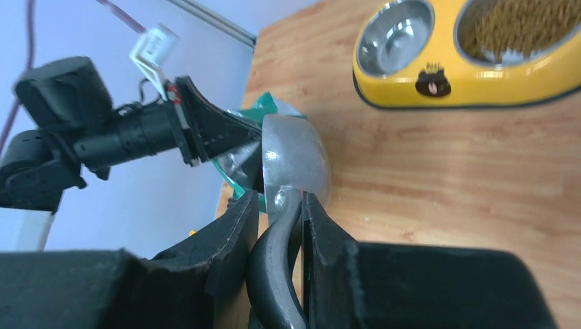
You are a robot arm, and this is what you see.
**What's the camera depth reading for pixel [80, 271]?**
3.3 centimeters

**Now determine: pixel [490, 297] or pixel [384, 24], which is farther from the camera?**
Pixel [384, 24]

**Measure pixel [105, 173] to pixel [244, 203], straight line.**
30.8 centimeters

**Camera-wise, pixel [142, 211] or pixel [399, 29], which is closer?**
Pixel [399, 29]

